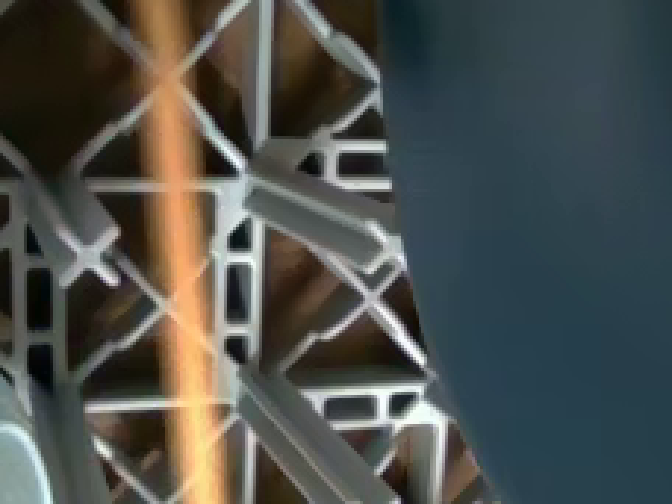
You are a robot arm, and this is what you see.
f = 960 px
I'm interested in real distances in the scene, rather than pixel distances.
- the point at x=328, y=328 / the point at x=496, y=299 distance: 11.0 cm.
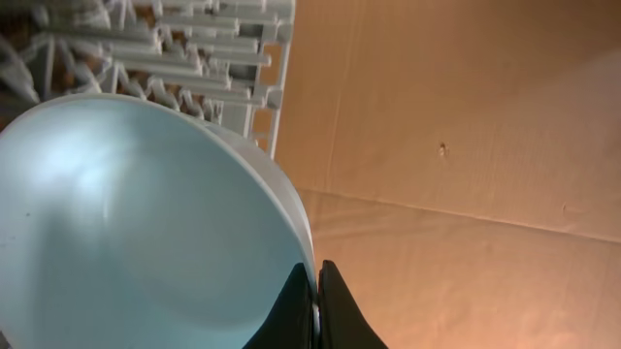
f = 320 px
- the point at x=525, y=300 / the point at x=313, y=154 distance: 44.9 cm.
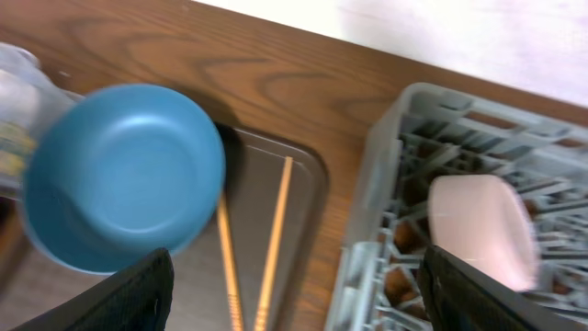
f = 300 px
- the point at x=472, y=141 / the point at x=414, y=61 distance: 14.7 cm.
